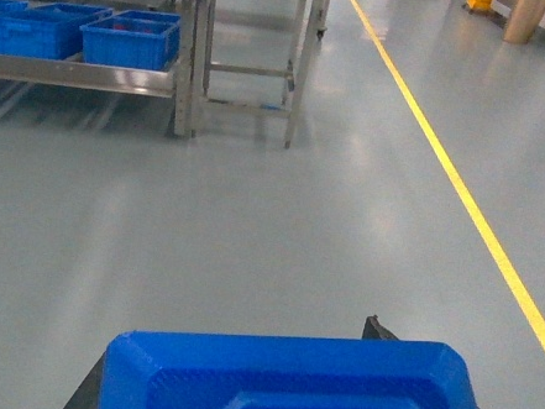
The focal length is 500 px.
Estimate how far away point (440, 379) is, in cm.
6.6
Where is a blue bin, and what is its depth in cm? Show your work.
Position in the image: (115, 41)
Edges: (83, 38), (169, 47)
Size in pixels = √((169 − 83)² + (47 − 38)²) = 86 px
Real size ≈ 36.0 cm
Depth = focal length × real size ÷ size in pixels = 500 × 36.0 ÷ 86 = 209.3 cm
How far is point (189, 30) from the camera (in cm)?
211.9
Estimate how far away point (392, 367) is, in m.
0.066
